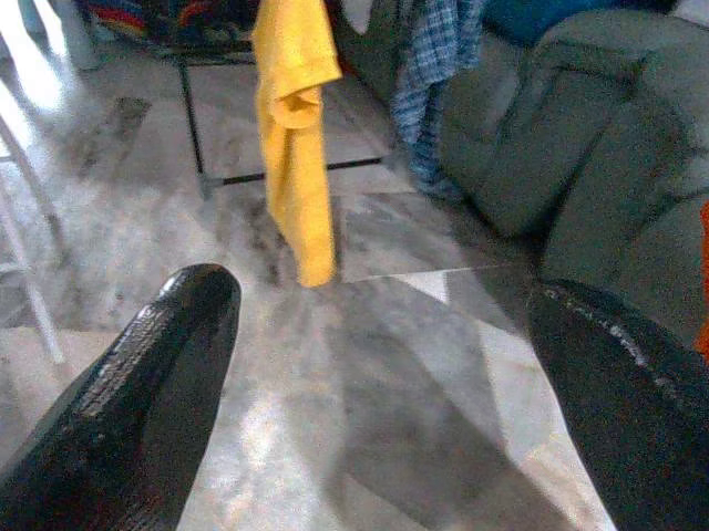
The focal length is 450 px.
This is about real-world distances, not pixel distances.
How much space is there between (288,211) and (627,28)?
693mm

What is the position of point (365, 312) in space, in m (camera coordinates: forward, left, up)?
(0.922, -0.015, -0.100)

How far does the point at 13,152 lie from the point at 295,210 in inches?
21.10

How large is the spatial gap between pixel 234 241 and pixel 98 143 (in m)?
0.47

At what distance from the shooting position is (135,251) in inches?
36.02

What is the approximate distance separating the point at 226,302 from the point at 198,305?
10 millimetres

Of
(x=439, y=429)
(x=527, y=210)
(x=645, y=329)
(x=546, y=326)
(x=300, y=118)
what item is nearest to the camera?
(x=645, y=329)

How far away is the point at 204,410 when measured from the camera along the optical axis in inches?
3.06

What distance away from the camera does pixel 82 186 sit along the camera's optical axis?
39.59 inches

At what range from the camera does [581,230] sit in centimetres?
88.6

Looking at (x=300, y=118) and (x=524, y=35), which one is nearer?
(x=300, y=118)

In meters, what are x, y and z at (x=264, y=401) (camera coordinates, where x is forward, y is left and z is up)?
(0.764, 0.160, -0.235)

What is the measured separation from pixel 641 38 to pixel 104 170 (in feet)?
3.75

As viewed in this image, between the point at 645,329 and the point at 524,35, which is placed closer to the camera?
the point at 645,329

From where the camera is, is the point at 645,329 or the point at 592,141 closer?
the point at 645,329

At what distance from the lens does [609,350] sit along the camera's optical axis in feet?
0.24

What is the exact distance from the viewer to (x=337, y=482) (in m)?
0.70

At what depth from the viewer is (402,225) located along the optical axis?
1119 mm

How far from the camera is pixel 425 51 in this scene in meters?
0.68

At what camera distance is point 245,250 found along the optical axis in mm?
970

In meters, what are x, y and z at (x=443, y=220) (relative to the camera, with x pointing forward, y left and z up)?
(1.161, -0.223, 0.113)

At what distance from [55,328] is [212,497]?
0.41 m

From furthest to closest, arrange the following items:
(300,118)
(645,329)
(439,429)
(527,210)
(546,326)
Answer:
(527,210), (439,429), (300,118), (546,326), (645,329)
